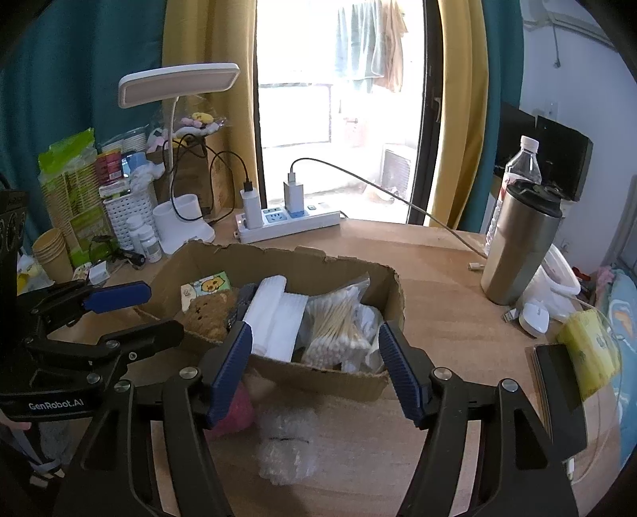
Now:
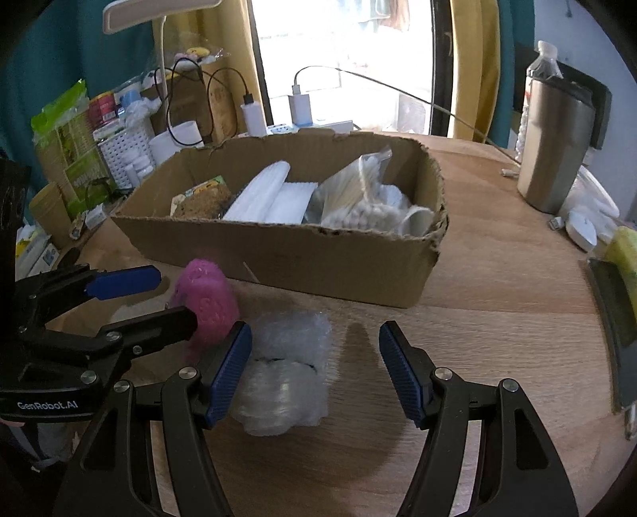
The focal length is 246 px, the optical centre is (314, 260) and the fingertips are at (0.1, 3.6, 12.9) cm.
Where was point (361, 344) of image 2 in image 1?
[336, 426]
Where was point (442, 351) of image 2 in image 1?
[394, 431]
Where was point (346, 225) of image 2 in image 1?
[330, 350]
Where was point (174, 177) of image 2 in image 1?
[182, 268]
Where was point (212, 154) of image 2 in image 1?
[217, 252]
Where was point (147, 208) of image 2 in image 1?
[159, 296]
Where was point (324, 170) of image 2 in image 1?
[314, 285]
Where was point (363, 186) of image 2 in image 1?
[344, 313]
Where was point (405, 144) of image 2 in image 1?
[381, 270]
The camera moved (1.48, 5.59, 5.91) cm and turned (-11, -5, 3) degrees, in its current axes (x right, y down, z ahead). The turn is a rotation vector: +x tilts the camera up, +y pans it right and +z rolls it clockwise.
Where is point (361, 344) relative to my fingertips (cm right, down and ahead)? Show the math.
In image 1: (336, 426)
Lens distortion: too large to triangulate
Depth by eye ≈ 14.0 cm
Right of the camera ≈ 2.8 cm
Down from the camera ≈ 5.1 cm
From the fingertips = (right, down, depth) − fingertips = (2.8, 5.1, 14.0) − (0.1, 3.6, 12.9) = (2.7, 1.5, 1.1) cm
If I closed now, would that point be between the fingertips? maybe
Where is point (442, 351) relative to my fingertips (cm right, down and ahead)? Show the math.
In image 1: (394, 431)
Lens distortion: too large to triangulate
Depth by eye ≈ 12.7 cm
Right of the camera ≈ 7.8 cm
Down from the camera ≈ 5.5 cm
From the fingertips = (right, down, depth) − fingertips = (7.8, 5.5, 12.7) − (0.1, 3.6, 12.9) = (7.7, 1.9, -0.2) cm
If I closed now, would that point be between the fingertips? no
